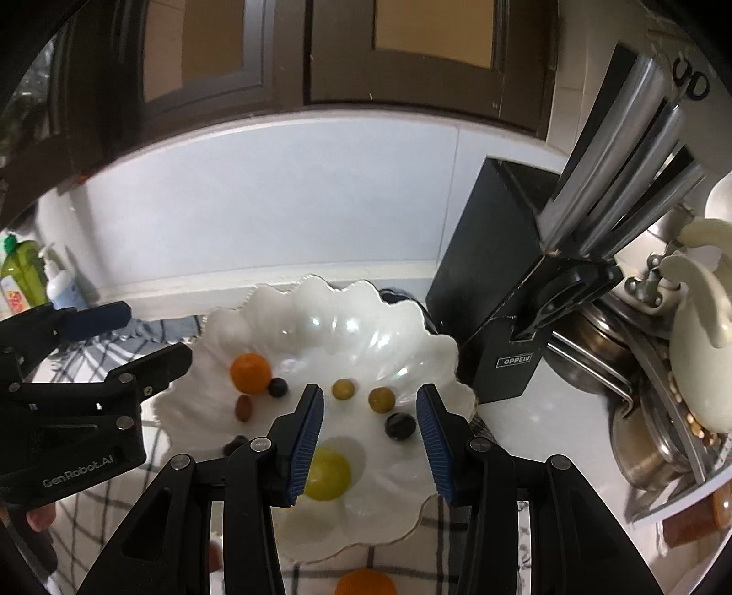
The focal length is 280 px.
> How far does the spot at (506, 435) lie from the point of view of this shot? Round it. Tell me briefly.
Roughly 26 cm from the viewpoint.
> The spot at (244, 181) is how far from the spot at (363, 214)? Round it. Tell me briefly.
Straight line: 15 cm.
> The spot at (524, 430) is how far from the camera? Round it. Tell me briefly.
Maybe 26 cm.
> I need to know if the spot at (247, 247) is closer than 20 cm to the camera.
no
